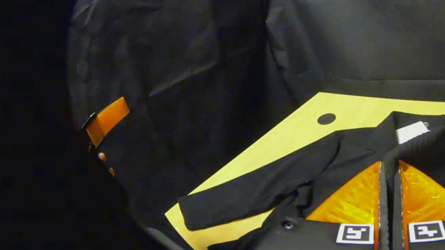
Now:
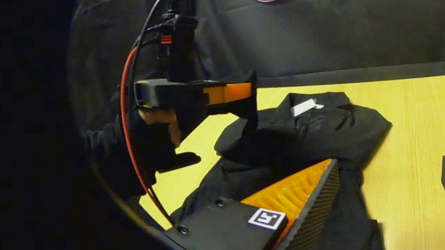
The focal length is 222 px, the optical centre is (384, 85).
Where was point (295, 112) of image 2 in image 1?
[400, 138]
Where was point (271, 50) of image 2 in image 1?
[364, 49]
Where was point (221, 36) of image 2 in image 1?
[301, 27]
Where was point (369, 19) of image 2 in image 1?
out of view
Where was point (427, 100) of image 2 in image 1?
out of view
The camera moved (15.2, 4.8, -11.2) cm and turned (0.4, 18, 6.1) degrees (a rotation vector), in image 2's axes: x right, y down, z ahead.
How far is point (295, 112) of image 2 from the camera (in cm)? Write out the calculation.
In image 1: (400, 138)
Lens distortion: too large to triangulate
Depth ~ 57.4 cm
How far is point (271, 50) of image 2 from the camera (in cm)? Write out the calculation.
In image 1: (364, 49)
Lens distortion: too large to triangulate
Depth ~ 85.0 cm
